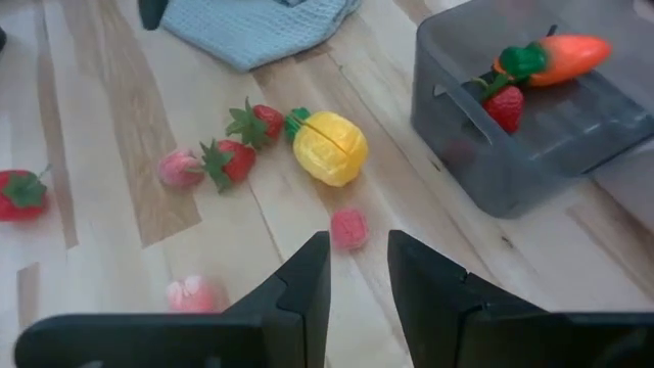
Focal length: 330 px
For this image, is the camera closer to the spot at pixel [247, 165] or not, when compared with the spot at pixel [357, 37]? -> yes
For this image, is the camera closer to the spot at pixel [579, 207] or not, when compared with the spot at pixel [440, 319]? -> no
If I'm looking through this camera, how far away is the spot at pixel [207, 202] in inches? -> approximately 10.2 inches
Distance, the spot at pixel [579, 207] to the spot at pixel [207, 202] in inches? -> approximately 11.0 inches
